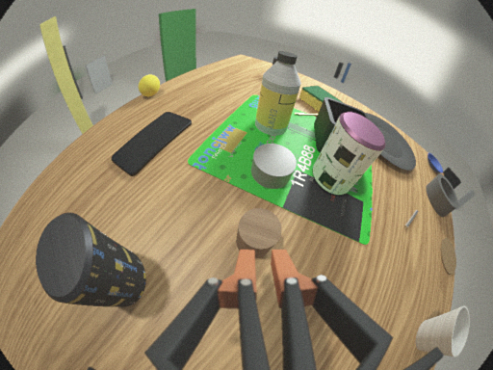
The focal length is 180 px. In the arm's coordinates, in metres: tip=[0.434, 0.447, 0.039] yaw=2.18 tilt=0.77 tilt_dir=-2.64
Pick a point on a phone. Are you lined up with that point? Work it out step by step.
Phone: at (149, 143)
Where the gripper would land if lowered vertically: (247, 274)
Gap right in the picture ~ -0.172 m
Gap up in the picture ~ 0.192 m
Picture right, in the arm's axes = (cos(yaw), sin(yaw)) = (cos(2.18), sin(2.18)) = (-0.572, 0.820)
Picture up, in the arm's axes = (-sin(yaw), cos(yaw)) = (-0.820, -0.572)
Move = gap right * picture right + gap up * picture up = -0.172 * (-0.572, 0.820) + 0.192 * (-0.820, -0.572) = (-0.059, -0.251) m
Goal = tip + move = (0.434, 0.447) + (-0.059, -0.251) = (0.375, 0.196) m
Length of the move = sqrt((-0.059)**2 + (-0.251)**2) = 0.258 m
Lined up (within 0.02 m)? 0.258 >= 0.02, so no
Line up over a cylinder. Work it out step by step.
Cylinder: at (258, 231)
Where the gripper would land if lowered vertically: (247, 274)
Gap right in the picture ~ 0.006 m
Gap up in the picture ~ 0.037 m
Picture right, in the arm's axes = (cos(yaw), sin(yaw)) = (cos(2.18), sin(2.18)) = (-0.572, 0.820)
Picture up, in the arm's axes = (-sin(yaw), cos(yaw)) = (-0.820, -0.572)
Move = gap right * picture right + gap up * picture up = 0.006 * (-0.572, 0.820) + 0.037 * (-0.820, -0.572) = (-0.034, -0.016) m
Goal = tip + move = (0.434, 0.447) + (-0.034, -0.016) = (0.400, 0.431) m
Length of the move = sqrt((-0.034)**2 + (-0.016)**2) = 0.038 m
Already lined up (within 0.02 m)? 0.038 >= 0.02, so no
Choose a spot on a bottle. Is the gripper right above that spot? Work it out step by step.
Bottle: at (278, 95)
Where the gripper would land if lowered vertically: (247, 274)
Gap right in the picture ~ 0.037 m
Gap up in the picture ~ 0.239 m
Picture right, in the arm's axes = (cos(yaw), sin(yaw)) = (cos(2.18), sin(2.18)) = (-0.572, 0.820)
Picture up, in the arm's axes = (-sin(yaw), cos(yaw)) = (-0.820, -0.572)
Move = gap right * picture right + gap up * picture up = 0.037 * (-0.572, 0.820) + 0.239 * (-0.820, -0.572) = (-0.217, -0.106) m
Goal = tip + move = (0.434, 0.447) + (-0.217, -0.106) = (0.217, 0.341) m
Length of the move = sqrt((-0.217)**2 + (-0.106)**2) = 0.242 m
Lined up (within 0.02 m)? 0.242 >= 0.02, so no
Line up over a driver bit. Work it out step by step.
Driver bit: at (409, 222)
Where the gripper would land if lowered vertically: (247, 274)
Gap right in the picture ~ 0.307 m
Gap up in the picture ~ 0.061 m
Picture right, in the arm's axes = (cos(yaw), sin(yaw)) = (cos(2.18), sin(2.18)) = (-0.572, 0.820)
Picture up, in the arm's axes = (-sin(yaw), cos(yaw)) = (-0.820, -0.572)
Move = gap right * picture right + gap up * picture up = 0.307 * (-0.572, 0.820) + 0.061 * (-0.820, -0.572) = (-0.226, 0.217) m
Goal = tip + move = (0.434, 0.447) + (-0.226, 0.217) = (0.208, 0.664) m
Length of the move = sqrt((-0.226)**2 + 0.217**2) = 0.313 m
Already lined up (within 0.02 m)? 0.313 >= 0.02, so no
